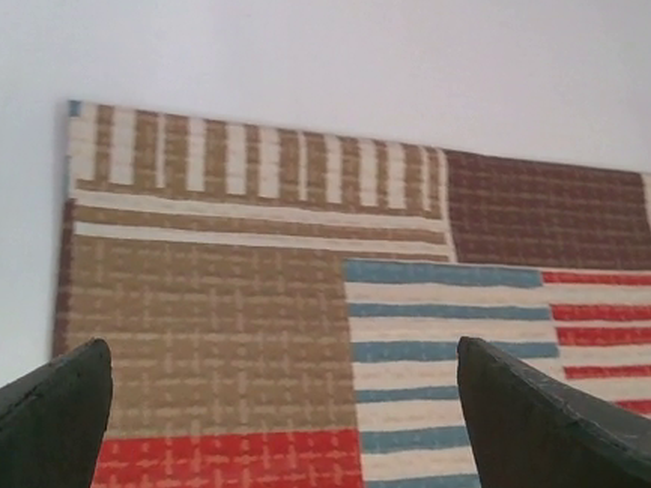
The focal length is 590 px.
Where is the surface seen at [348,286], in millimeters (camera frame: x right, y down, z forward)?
(13, 26, 360)

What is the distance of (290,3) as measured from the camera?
0.439 m

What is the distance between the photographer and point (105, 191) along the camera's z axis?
0.326 meters

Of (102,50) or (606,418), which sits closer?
(606,418)

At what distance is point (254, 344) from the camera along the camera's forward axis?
0.323m

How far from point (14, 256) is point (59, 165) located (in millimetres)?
59

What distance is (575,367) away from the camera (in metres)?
0.395

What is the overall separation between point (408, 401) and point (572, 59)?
0.354 m

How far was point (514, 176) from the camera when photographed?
43.9 cm

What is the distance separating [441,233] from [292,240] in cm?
10.7

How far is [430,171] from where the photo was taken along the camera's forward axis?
0.413 meters

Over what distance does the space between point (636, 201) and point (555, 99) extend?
0.105 metres

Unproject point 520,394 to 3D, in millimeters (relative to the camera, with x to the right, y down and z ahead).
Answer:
(37, 28, 110)

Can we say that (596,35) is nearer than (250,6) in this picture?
No

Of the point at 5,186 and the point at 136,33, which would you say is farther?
the point at 136,33

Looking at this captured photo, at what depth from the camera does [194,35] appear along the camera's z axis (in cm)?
39.7

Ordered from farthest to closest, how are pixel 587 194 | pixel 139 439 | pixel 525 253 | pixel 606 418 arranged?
pixel 587 194, pixel 525 253, pixel 139 439, pixel 606 418

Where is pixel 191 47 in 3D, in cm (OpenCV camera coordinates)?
(-8.9, -13.0, 39.1)

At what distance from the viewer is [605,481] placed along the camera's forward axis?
0.267 feet

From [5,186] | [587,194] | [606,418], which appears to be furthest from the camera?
[587,194]

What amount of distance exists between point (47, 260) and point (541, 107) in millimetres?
390

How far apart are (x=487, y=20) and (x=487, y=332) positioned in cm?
27.8

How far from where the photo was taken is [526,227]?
1.413ft
